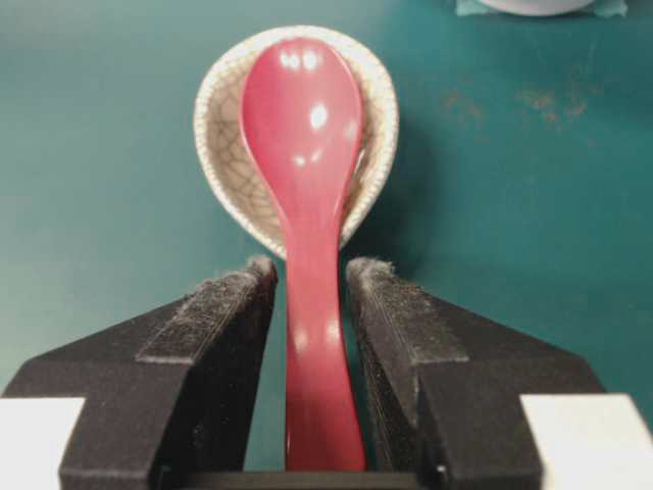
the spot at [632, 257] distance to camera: 19.9 centimeters.
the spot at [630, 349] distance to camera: 18.3 centimeters.
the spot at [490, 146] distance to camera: 22.5 centimeters.
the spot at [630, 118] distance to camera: 22.9 centimeters.
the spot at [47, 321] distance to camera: 19.4 centimeters.
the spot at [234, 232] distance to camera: 20.9 centimeters.
